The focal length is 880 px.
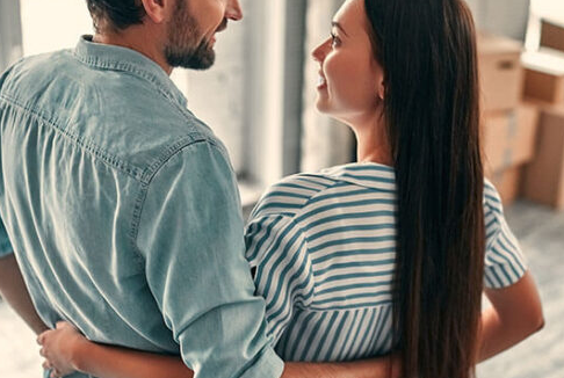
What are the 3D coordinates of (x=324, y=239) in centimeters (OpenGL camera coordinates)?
(6, -7, -115)

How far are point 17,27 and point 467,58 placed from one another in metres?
2.75

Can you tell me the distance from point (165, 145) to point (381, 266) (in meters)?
0.36

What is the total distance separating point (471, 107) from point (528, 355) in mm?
2250

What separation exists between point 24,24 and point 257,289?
2.81 meters

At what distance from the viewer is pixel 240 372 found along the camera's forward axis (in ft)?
3.34

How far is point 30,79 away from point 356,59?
452 millimetres

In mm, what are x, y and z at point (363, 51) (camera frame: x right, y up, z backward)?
(117, 197, -1251)

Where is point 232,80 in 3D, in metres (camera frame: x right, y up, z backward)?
(-0.23, 0.50, -4.08)

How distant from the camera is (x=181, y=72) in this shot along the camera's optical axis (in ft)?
12.8

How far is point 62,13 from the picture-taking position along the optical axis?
145 inches

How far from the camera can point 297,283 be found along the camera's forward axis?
1140 mm

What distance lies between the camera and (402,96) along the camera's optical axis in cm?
121

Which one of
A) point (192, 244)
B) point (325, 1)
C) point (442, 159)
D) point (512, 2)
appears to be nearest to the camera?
point (192, 244)

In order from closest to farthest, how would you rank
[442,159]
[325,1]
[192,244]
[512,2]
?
[192,244], [442,159], [325,1], [512,2]

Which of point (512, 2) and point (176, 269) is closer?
point (176, 269)

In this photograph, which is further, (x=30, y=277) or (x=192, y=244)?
(x=30, y=277)

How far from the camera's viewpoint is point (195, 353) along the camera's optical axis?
1009mm

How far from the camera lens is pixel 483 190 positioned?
129 cm

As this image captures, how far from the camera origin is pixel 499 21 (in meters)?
4.84

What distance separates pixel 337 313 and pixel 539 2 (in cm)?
485

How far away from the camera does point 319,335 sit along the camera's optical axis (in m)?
1.22
